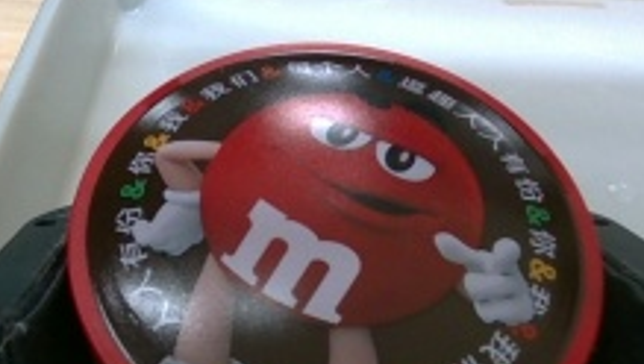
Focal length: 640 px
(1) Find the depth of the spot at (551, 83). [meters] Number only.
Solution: 0.21
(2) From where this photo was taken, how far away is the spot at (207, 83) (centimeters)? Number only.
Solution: 9
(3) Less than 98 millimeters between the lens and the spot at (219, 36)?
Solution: no
